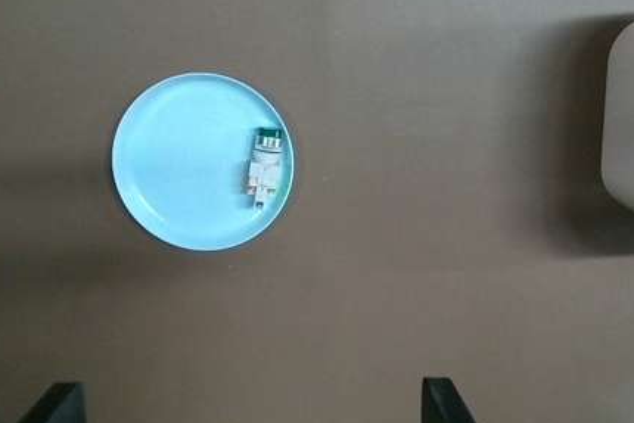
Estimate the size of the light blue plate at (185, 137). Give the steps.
True size ≈ 18.4 cm
Edge pixels: (112, 161), (292, 161)
Apparent size = 292 - 112 = 180 px
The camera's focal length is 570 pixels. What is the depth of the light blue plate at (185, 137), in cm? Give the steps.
Depth = focal length × true size / apparent size = 570 × 18.4 / 180 = 58.3 cm
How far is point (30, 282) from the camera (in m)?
0.63
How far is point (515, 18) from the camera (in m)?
0.57
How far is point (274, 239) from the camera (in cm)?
62.0
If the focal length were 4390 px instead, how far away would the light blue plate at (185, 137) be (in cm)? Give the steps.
Depth = focal length × true size / apparent size = 4390 × 18.4 / 180 = 448.8 cm
